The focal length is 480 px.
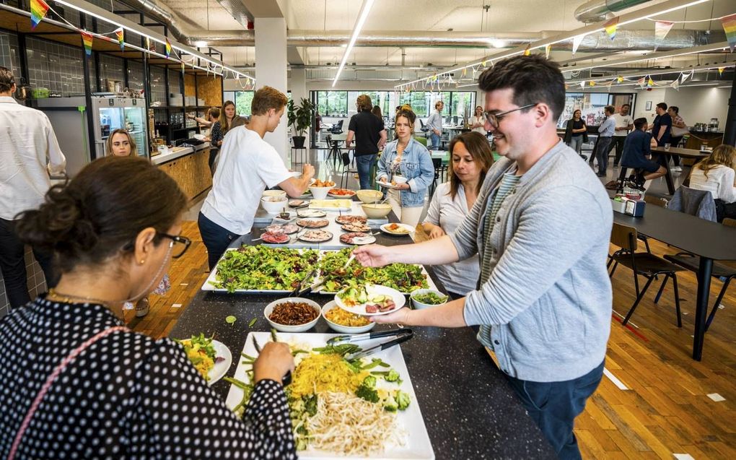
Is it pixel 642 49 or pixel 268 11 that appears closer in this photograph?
pixel 268 11

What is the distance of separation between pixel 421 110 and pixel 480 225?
79.2ft

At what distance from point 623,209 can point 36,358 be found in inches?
193

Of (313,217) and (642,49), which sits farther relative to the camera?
(642,49)

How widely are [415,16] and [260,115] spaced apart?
8441mm

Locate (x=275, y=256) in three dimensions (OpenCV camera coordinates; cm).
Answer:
(-47, 13, 244)

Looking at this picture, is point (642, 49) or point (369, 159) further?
point (642, 49)

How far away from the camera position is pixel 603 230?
1.38 metres

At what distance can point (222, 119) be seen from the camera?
926cm

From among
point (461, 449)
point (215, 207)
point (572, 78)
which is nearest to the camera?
point (461, 449)

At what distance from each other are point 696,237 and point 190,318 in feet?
12.4

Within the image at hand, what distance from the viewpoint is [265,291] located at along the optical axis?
207 centimetres

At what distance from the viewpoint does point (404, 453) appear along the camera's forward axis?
3.69 feet

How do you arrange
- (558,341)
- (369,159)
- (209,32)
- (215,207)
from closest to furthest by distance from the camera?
(558,341) → (215,207) → (369,159) → (209,32)

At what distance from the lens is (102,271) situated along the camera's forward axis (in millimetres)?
935

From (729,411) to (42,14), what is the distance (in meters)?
5.55

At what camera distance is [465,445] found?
120cm

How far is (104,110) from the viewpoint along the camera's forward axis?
236 inches

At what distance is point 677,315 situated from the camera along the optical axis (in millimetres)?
4285

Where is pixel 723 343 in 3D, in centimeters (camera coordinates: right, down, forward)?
(289, 92, 393)

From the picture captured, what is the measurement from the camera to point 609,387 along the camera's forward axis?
326 centimetres

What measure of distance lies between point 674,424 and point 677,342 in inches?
49.9

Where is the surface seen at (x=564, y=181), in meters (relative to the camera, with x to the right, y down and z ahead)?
(0.55, -0.13, 1.34)
